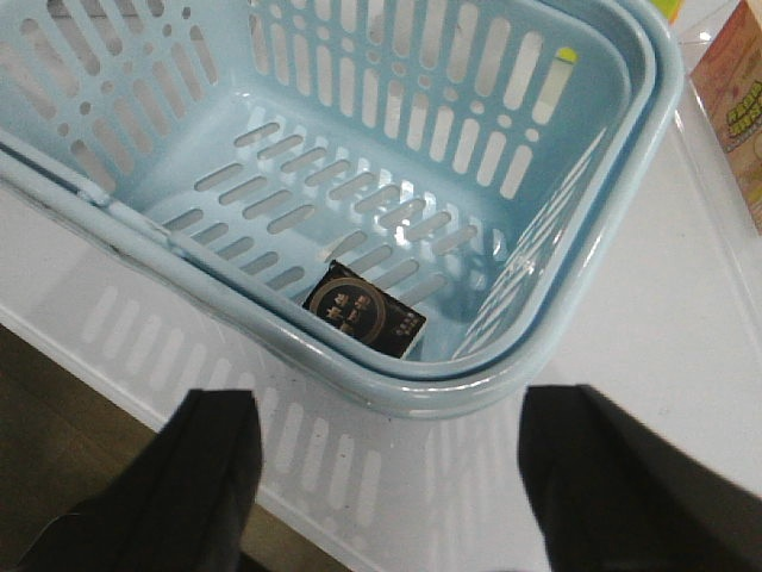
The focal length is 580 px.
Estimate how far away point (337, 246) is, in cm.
41.8
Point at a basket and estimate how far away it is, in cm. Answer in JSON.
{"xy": [456, 149], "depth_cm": 40.3}
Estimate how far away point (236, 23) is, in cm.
41.7
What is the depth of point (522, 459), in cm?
11.4
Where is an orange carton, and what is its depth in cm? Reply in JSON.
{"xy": [726, 76], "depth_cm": 44.8}
